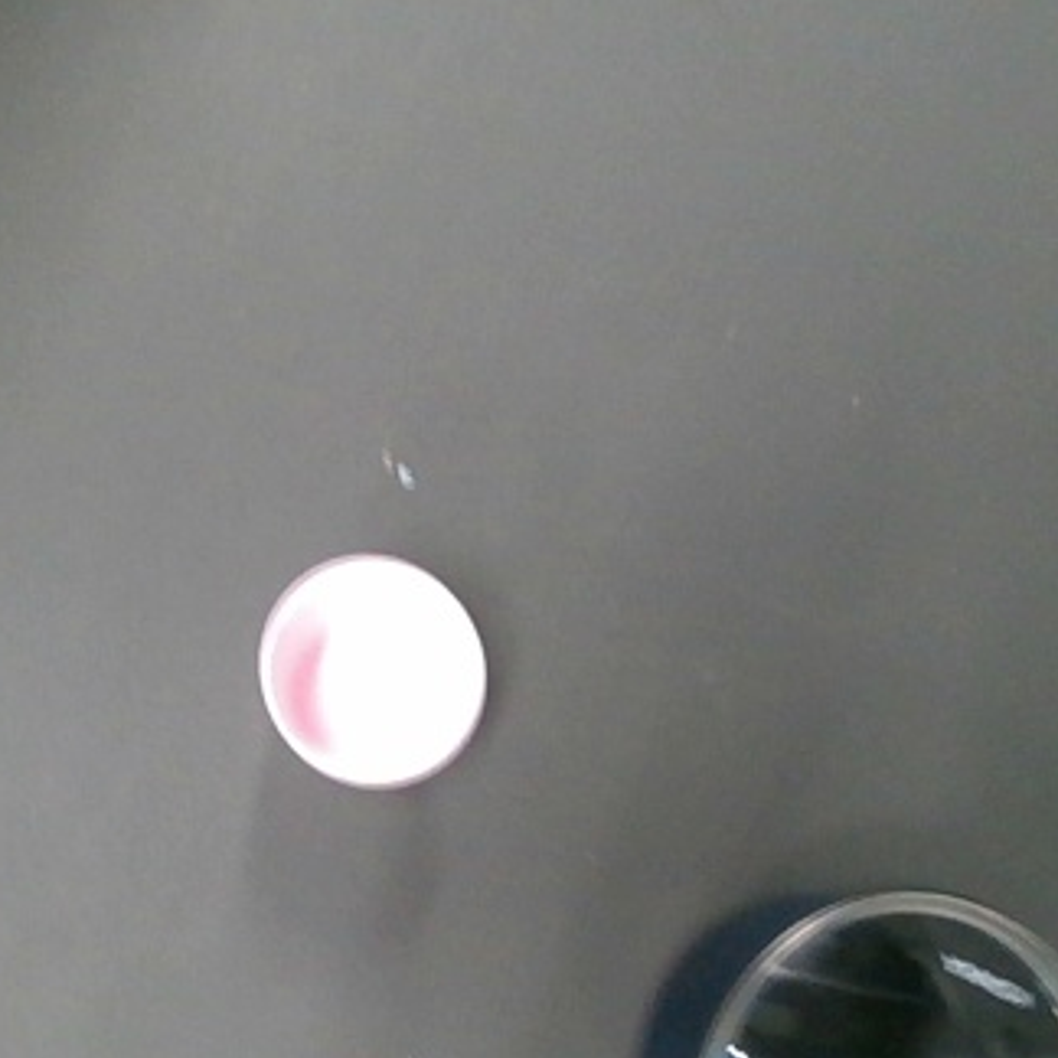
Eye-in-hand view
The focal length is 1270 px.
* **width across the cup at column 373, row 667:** 78 millimeters
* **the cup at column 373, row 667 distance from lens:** 442 millimeters
